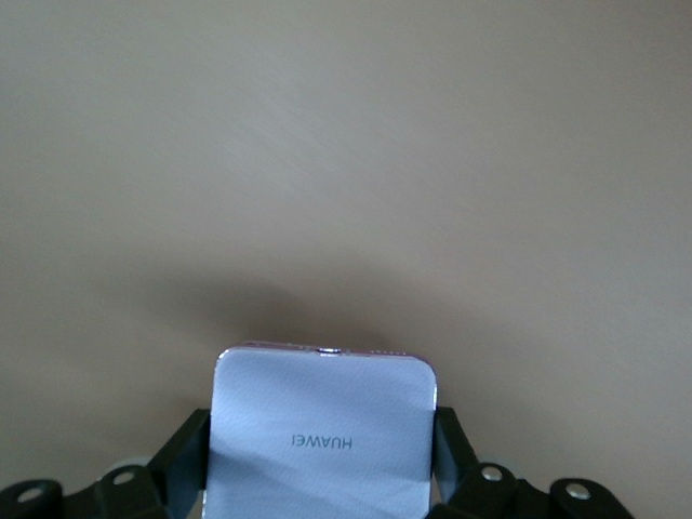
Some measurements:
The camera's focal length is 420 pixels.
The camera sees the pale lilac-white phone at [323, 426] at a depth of 0.133 m.
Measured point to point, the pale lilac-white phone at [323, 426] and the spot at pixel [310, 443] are 0.007 m apart.
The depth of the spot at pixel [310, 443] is 0.133 m.
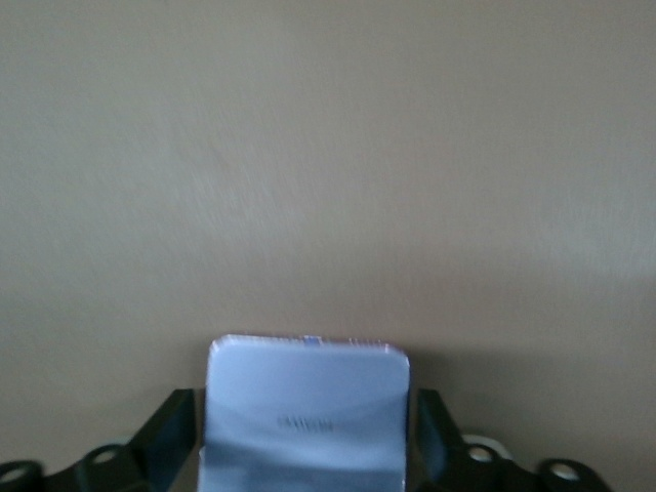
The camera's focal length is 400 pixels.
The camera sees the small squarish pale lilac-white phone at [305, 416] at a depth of 0.135 m.
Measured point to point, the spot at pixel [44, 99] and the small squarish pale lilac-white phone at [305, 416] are 0.163 m apart.
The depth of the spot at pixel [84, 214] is 0.158 m.
